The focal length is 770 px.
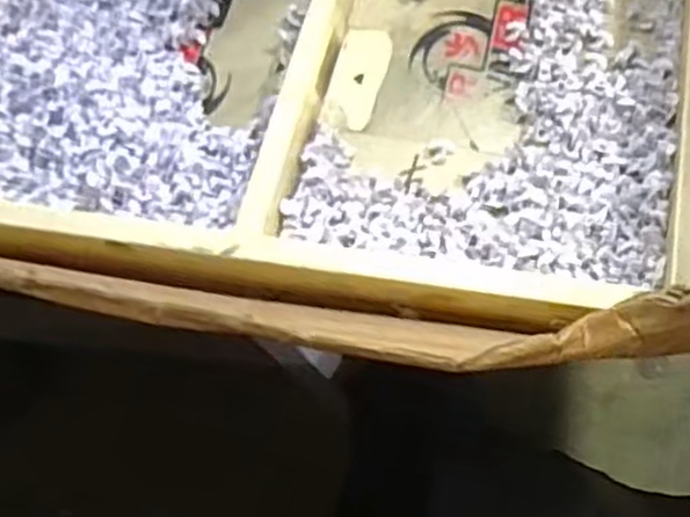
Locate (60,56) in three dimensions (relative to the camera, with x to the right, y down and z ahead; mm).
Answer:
(-113, -83, 342)

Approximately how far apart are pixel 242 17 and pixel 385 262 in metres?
0.146

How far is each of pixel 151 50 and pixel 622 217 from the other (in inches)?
8.37

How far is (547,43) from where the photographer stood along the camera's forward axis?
31.9cm

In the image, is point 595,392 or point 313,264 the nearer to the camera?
point 313,264

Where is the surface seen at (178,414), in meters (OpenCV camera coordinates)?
(-0.235, 0.228, 1.196)

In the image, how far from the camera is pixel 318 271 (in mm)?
289

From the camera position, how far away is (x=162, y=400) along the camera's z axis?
1.188 m

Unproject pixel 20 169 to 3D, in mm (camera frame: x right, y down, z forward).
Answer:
(-124, -35, 332)

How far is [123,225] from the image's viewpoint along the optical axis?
12.32 inches

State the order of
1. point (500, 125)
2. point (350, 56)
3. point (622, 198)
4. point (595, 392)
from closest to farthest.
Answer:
point (622, 198) < point (500, 125) < point (350, 56) < point (595, 392)

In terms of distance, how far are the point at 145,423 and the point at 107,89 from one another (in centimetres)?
93.0

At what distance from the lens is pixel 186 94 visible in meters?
0.342

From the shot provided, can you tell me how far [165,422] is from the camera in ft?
3.935

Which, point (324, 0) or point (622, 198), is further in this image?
point (324, 0)

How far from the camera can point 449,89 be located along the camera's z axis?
0.324m

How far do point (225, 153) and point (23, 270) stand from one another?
3.29 inches

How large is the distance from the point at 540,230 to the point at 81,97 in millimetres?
189

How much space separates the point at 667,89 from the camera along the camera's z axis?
29.2cm

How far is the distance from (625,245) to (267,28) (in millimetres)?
187

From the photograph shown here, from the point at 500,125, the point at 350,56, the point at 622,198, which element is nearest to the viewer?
the point at 622,198

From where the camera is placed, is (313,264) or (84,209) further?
(84,209)

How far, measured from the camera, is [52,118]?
1.083ft
